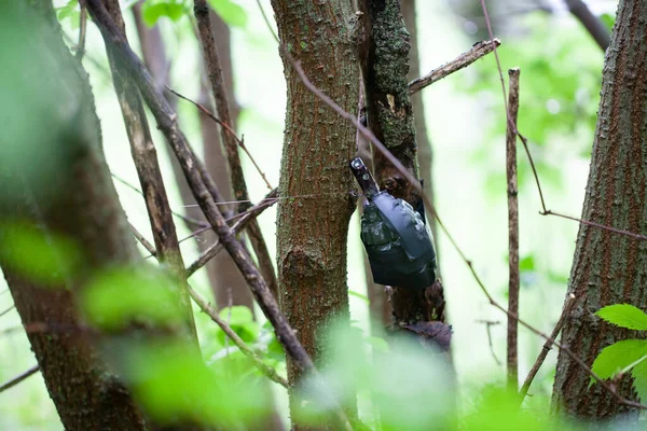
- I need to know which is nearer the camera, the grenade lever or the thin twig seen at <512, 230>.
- The grenade lever.
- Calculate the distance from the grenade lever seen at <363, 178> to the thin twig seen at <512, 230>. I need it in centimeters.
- About 25.5cm.
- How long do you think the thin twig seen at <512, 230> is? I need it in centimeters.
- About 40.4cm.
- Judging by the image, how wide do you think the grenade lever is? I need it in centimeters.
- About 1.7cm.
